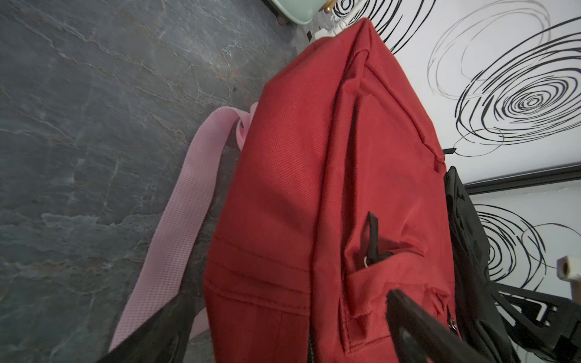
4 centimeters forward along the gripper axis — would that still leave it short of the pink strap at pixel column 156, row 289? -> no
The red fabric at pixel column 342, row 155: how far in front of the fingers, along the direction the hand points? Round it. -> 0.07 meters
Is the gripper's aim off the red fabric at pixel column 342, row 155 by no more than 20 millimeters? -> no
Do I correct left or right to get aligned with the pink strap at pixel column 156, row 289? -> left
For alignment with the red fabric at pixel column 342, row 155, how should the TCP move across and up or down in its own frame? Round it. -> right 0.04 meters, up 0.04 meters
